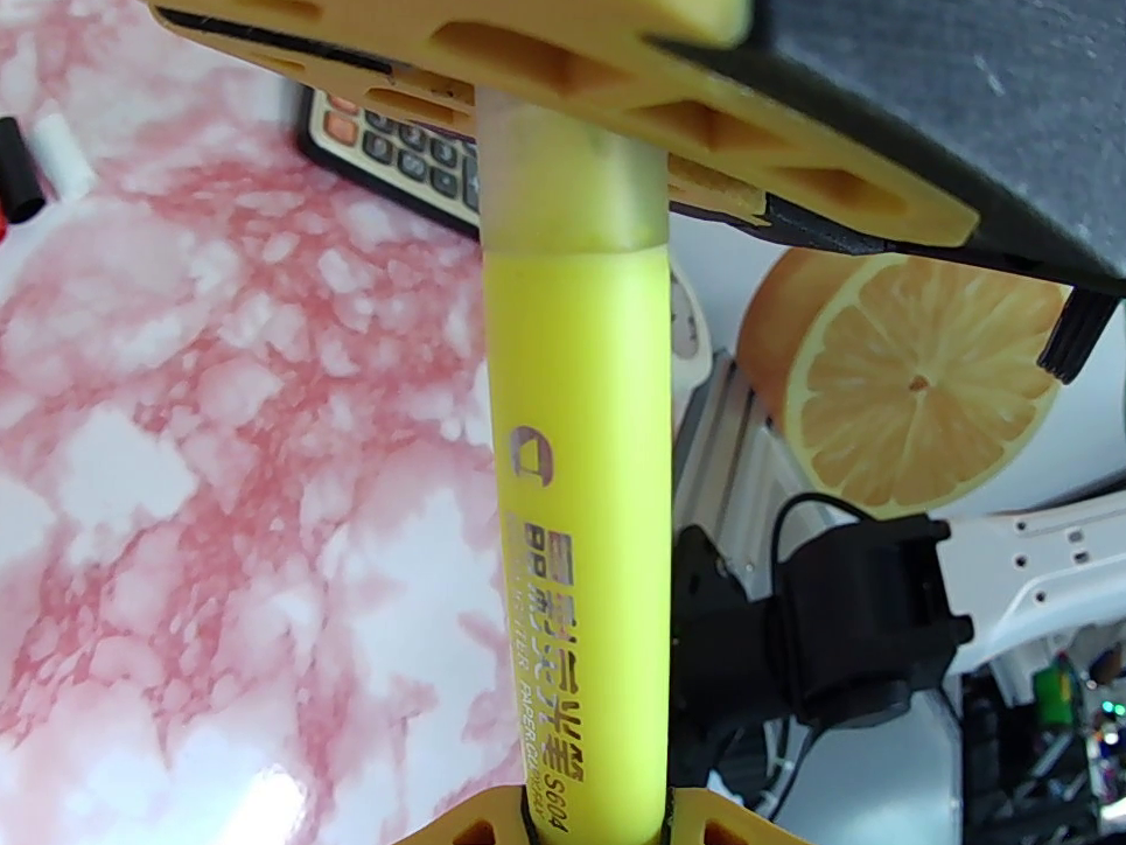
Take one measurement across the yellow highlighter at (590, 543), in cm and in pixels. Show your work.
Physical size: about 1.4 cm
Edge pixels: (503, 547), (668, 540)
Size in pixels = sqrt((668 - 503)^2 + (547 - 540)^2) = 165 px
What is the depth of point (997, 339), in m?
0.57
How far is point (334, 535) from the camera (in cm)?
26.6
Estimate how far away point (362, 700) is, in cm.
24.7
